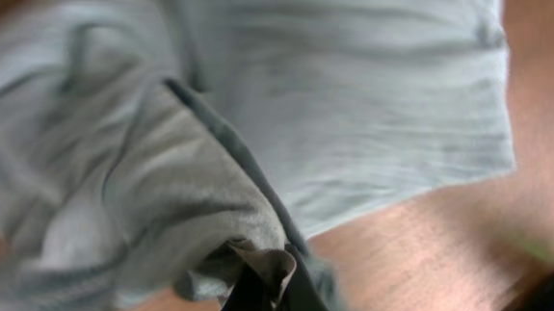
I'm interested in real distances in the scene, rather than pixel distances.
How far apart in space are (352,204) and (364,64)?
0.108 m

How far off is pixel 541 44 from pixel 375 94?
7.21 inches

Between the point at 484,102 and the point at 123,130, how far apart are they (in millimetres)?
290

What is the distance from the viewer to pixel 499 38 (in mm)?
264

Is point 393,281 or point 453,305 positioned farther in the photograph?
point 453,305

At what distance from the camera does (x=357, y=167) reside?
0.804 ft

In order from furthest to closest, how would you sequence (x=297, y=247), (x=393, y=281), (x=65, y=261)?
(x=393, y=281)
(x=297, y=247)
(x=65, y=261)

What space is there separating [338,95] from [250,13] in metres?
0.083

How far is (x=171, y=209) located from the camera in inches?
7.42

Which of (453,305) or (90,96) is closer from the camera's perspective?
(90,96)

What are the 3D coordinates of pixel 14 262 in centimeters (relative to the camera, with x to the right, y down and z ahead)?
(-15.0, 6.1, 17.9)

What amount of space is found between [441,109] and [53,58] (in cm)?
27.6

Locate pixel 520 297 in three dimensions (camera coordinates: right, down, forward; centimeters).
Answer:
(27.6, 16.0, 35.0)

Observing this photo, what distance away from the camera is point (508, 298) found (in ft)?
1.127

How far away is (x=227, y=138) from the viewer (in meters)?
0.207

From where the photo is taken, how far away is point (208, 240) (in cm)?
17.6

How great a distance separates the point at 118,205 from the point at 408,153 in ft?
0.718

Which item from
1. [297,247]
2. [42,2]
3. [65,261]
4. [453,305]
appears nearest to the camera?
[42,2]

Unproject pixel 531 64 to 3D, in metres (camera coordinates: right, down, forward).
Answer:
(0.234, -0.084, 0.282)

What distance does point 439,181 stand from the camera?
276 mm

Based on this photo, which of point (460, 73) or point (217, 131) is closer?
point (217, 131)

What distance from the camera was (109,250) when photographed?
0.190 m

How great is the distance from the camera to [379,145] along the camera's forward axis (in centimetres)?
24.7
